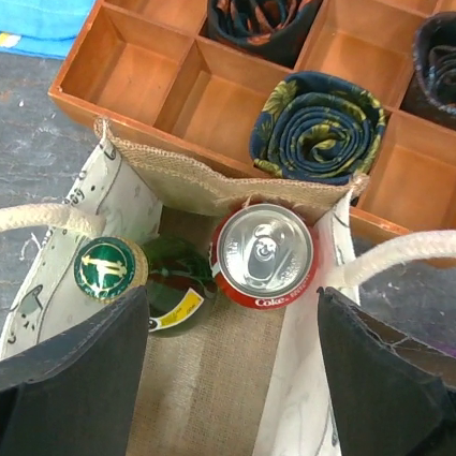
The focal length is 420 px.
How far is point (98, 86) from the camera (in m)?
0.369
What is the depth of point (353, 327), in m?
0.106
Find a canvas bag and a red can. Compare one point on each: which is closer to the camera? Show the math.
Canvas bag: at (223, 439), depth ≈ 32.7 cm
Red can: at (264, 256), depth ≈ 23.1 cm
Comparison: 23.1 < 32.7
Closer: red can
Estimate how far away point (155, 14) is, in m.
0.379
